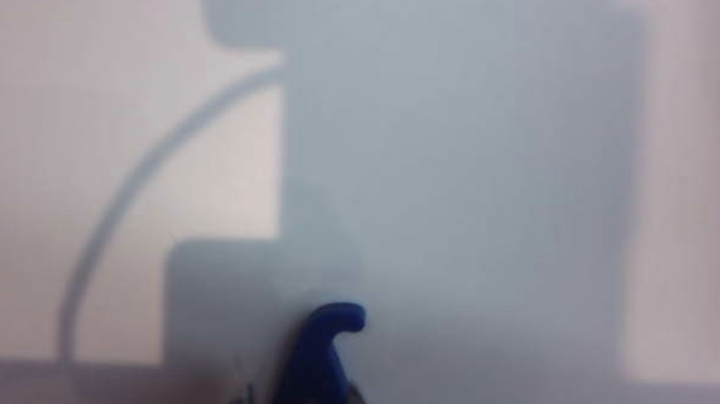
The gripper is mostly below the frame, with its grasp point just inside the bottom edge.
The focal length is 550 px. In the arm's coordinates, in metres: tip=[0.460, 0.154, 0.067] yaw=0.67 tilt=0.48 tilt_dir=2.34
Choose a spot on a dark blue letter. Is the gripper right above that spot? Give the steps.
Dark blue letter: at (314, 373)
Where the gripper would land: (315, 345)
Gap right in the picture ≈ 0.000 m
Gap up in the picture ≈ -0.006 m
Picture right, in the arm's axes = (cos(yaw), sin(yaw)) = (cos(0.67), sin(0.67)) = (0.784, 0.621)
Picture up, in the arm's axes = (-sin(yaw), cos(yaw)) = (-0.621, 0.784)
Move = gap right * picture right + gap up * picture up = 0.000 * (0.784, 0.621) + (-0.006) * (-0.621, 0.784) = (0.004, -0.005) m
New position = tip + move = (0.460, 0.154) + (0.004, -0.005) = (0.464, 0.149) m
Length of the move = sqrt(0.004^2 + (-0.005)^2) = 0.006 m
Lined up (within 0.02 m)? 0.006 < 0.02, so yes
